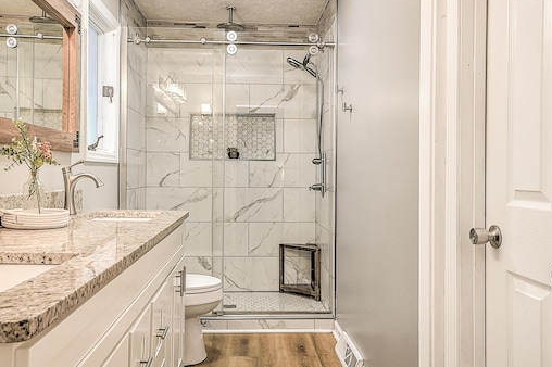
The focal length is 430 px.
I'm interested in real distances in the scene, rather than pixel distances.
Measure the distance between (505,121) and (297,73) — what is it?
2519mm

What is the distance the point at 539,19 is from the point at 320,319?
2.48m

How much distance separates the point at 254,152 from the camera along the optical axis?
3.61m

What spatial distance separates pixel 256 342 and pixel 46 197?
1.64 m

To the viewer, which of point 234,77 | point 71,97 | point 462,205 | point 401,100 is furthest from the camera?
point 234,77

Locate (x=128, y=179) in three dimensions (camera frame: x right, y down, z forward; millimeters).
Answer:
(-1081, -29, 3153)

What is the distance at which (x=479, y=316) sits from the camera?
132 centimetres

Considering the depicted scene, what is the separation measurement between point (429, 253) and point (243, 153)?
2345mm

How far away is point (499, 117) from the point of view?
125 centimetres

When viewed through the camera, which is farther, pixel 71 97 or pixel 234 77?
pixel 234 77

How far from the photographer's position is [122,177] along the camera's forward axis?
3.06 meters

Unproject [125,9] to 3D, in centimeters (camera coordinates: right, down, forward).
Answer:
(-110, -127, 310)

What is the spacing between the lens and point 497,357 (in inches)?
49.6

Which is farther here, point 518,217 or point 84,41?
point 84,41

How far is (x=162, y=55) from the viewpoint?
137 inches

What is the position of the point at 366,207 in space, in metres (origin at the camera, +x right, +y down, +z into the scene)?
(0.47, 0.12, 2.26)

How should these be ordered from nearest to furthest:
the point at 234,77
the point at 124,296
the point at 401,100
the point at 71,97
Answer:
the point at 124,296
the point at 401,100
the point at 71,97
the point at 234,77

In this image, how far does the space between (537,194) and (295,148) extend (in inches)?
103

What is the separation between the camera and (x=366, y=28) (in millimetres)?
2295

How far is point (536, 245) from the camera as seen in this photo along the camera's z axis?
1.10 m

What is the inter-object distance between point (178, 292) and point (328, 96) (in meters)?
1.94

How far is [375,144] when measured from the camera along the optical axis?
211 centimetres

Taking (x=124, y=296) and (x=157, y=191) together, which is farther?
(x=157, y=191)
